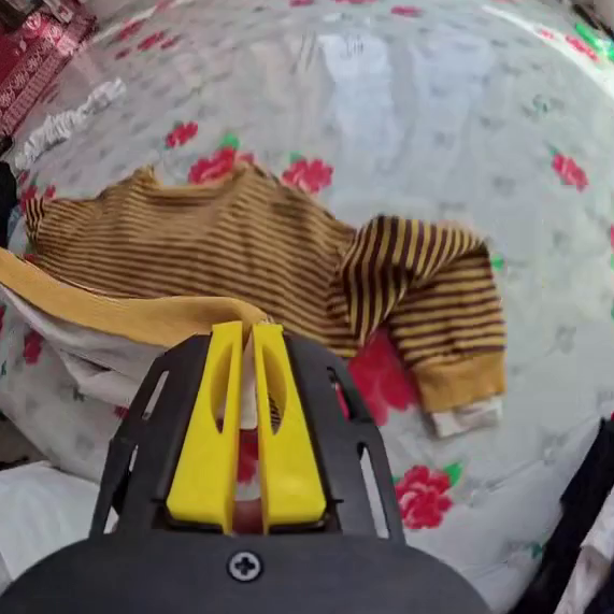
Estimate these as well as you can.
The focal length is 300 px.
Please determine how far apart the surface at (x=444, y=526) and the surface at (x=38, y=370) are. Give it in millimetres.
734 mm
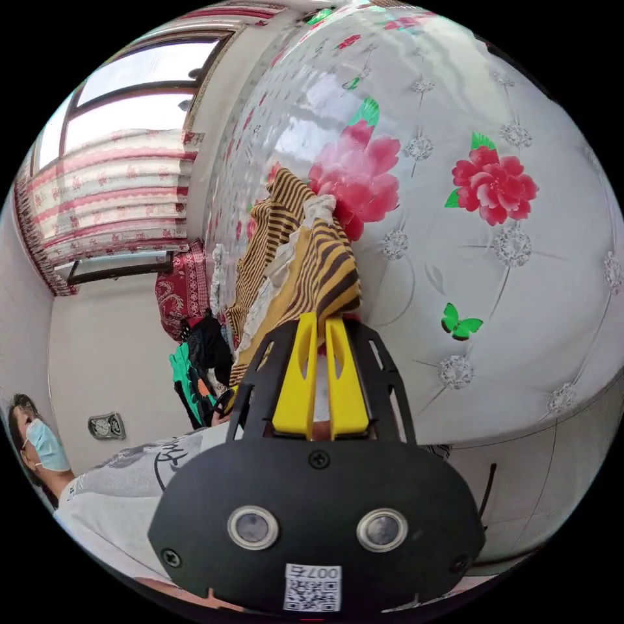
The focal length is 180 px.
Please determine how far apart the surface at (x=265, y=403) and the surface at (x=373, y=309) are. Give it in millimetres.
165 mm
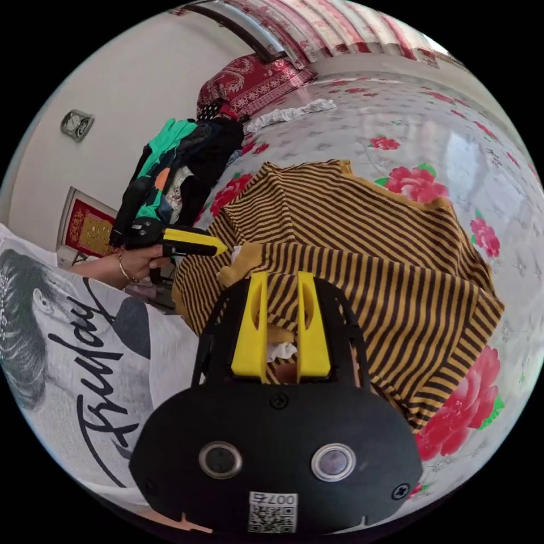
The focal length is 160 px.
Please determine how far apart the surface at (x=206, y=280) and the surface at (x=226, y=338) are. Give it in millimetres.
321 mm
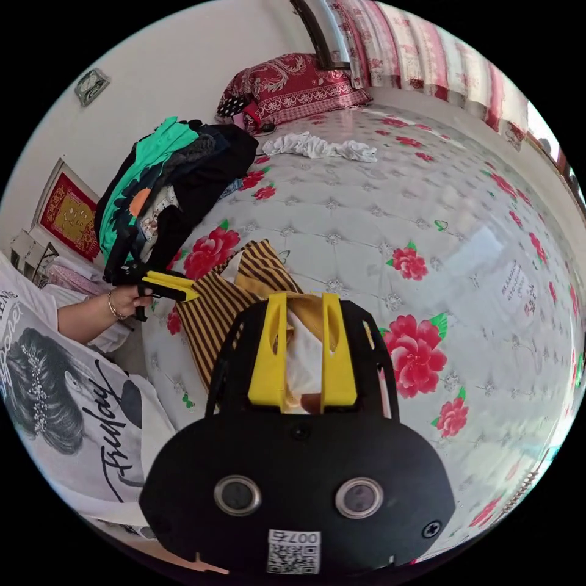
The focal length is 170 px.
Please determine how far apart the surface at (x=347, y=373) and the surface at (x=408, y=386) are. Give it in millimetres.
250 mm
